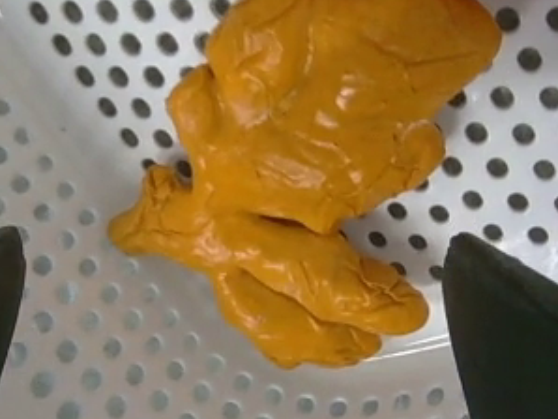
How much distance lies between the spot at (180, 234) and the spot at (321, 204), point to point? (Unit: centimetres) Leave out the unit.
4.8

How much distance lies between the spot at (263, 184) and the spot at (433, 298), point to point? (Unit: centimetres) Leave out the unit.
7.0

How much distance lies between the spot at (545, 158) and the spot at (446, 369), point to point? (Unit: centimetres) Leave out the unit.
7.6

